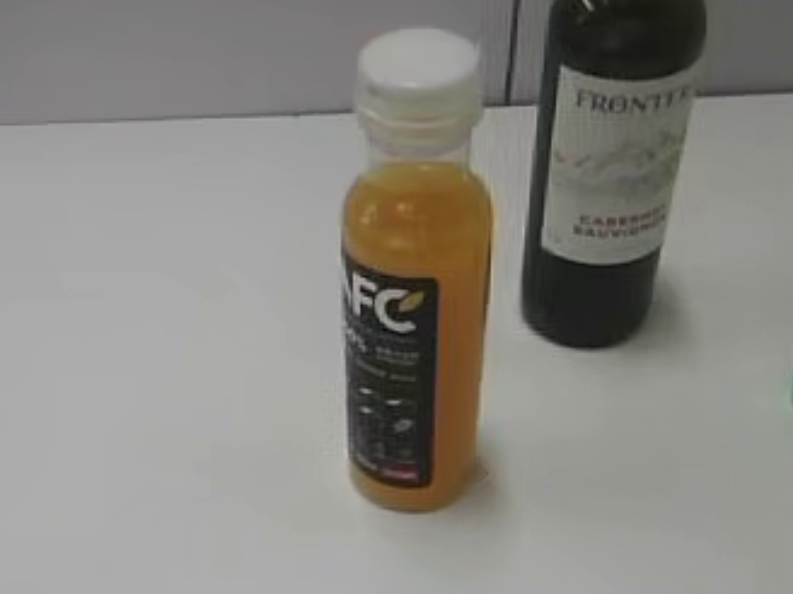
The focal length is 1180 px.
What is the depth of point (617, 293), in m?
0.519
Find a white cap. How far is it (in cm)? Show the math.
Position in the image: (419, 78)
Endpoints: (356, 91), (479, 91)
Apparent size = 479 − 356 = 123 px
True size ≈ 3.7 cm
Depth = focal length × true size / apparent size = 1180 × 3.7 / 123 = 35.5 cm
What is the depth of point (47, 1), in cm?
63.9
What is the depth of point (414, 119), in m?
0.355
